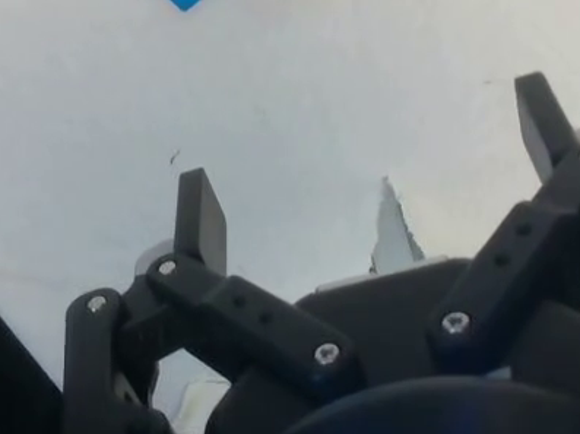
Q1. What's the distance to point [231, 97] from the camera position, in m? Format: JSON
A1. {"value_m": 0.611}

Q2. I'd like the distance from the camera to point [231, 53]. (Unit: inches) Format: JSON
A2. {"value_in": 23.1}

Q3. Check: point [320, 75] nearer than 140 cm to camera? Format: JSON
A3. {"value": true}

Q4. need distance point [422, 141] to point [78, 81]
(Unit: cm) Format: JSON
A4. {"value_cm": 24.2}

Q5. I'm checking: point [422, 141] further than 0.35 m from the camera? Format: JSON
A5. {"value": true}

